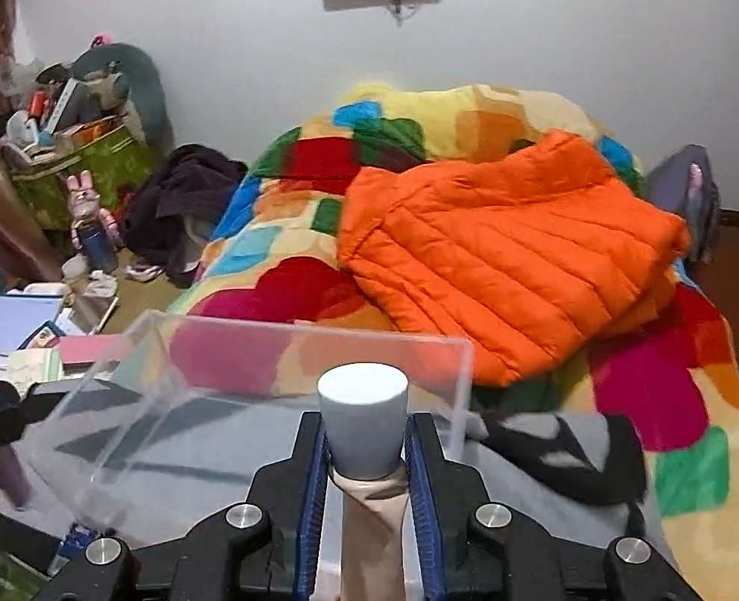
depth at the point at x=118, y=394: 30 centimetres
farther from lens, the point at x=452, y=590 or the point at x=423, y=156: the point at x=423, y=156
camera-to-point at x=256, y=15 distance: 145 centimetres
the point at x=194, y=37 distance to camera: 151 centimetres
viewer distance to the point at x=247, y=333: 32 centimetres
